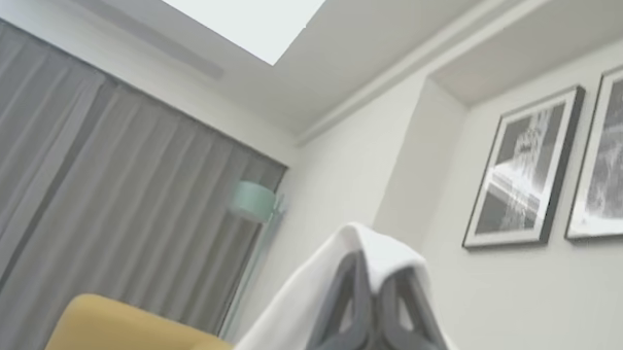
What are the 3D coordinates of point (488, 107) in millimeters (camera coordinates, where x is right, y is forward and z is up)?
(828, 2315, 318)

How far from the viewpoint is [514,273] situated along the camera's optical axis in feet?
5.32

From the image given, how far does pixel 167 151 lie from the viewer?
3895 mm

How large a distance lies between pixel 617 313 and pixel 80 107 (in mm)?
3561

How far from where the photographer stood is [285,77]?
3.52m

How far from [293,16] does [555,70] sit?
1531 mm

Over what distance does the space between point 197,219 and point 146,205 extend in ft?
1.19

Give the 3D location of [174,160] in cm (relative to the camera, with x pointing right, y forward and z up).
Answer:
(-100.2, 389.8, 10.3)

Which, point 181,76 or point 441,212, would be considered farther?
point 181,76

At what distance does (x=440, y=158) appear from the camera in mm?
2357

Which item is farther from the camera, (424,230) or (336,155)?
(336,155)

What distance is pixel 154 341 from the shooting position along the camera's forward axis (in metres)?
2.73

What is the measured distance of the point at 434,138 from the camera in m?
2.37

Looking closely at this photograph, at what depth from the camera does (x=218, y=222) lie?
3.92 m

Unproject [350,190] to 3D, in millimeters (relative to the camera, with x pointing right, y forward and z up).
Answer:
(205, 2609, -83)

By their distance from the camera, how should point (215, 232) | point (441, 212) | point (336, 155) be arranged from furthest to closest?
point (215, 232), point (336, 155), point (441, 212)

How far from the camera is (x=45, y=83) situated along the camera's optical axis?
3.67 m

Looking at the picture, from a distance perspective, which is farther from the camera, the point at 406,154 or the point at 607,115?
the point at 406,154

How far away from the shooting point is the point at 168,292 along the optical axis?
368.1 cm

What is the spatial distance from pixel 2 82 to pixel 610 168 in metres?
3.67

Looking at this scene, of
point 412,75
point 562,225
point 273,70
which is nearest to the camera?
point 562,225

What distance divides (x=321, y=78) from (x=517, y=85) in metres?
1.45

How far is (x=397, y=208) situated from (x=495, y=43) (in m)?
0.80
